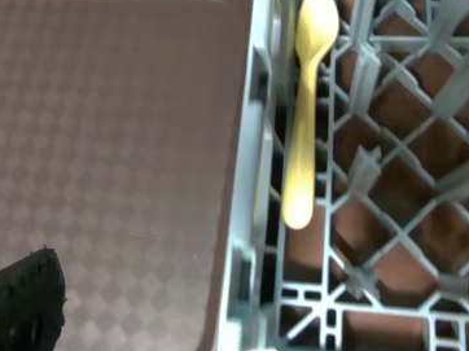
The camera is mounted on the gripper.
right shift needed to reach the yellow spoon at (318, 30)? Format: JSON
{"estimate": true}
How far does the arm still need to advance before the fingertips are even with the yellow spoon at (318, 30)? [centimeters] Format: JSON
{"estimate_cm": 21.2}
